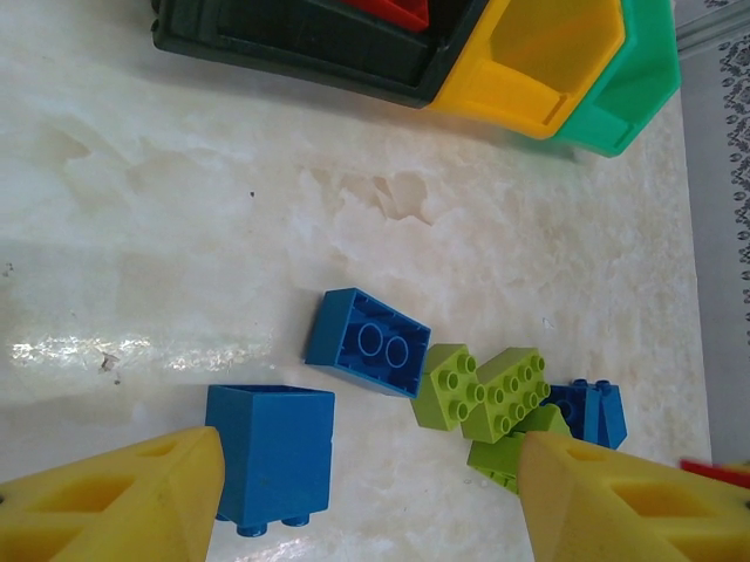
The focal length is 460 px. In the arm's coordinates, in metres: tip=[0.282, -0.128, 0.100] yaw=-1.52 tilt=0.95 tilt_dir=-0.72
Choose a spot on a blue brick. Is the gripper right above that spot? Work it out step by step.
Blue brick: at (366, 342)
Where the gripper would land: (228, 424)
Offset right in the picture ≈ 0.061 m
Offset up in the picture ≈ 0.027 m
Picture right, in the arm's axes = (cos(yaw), sin(yaw)) = (cos(-1.52), sin(-1.52)) = (0.051, -0.999)
Picture up, in the arm's axes = (-sin(yaw), cos(yaw)) = (0.999, 0.051)
Move = offset right × picture right + offset up × picture up = 0.061 × (0.051, -0.999) + 0.027 × (0.999, 0.051) = (0.030, -0.060) m
New position = tip + move = (0.282, -0.128) + (0.030, -0.060) = (0.312, -0.188) m
Length of the move = √(0.030² + (-0.060)²) = 0.067 m
Lined up (within 0.02 m)? 0.067 ≥ 0.02, so no
